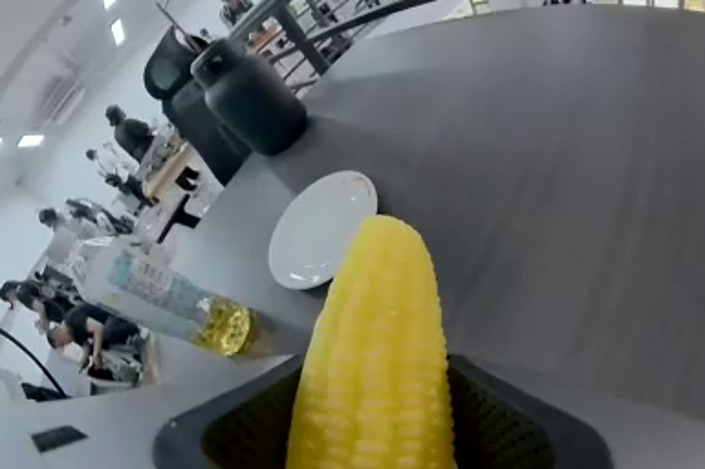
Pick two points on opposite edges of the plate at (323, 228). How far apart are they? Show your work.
Physical size ≈ 13.6 cm
Edges: (281, 284), (356, 173)
Size in pixels = √((356 - 281)² + (284 - 173)²) = 134 px
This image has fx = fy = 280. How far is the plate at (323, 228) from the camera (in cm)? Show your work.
Distance = focal length × physical size / size in pixels = 280 × 13.6 / 134 = 28.4 cm
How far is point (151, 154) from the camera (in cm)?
151.5
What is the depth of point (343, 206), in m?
0.282
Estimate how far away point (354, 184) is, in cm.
28.4
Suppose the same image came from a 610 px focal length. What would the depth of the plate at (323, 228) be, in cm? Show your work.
Distance = focal length × physical size / size in pixels = 610 × 13.6 / 134 = 61.9 cm
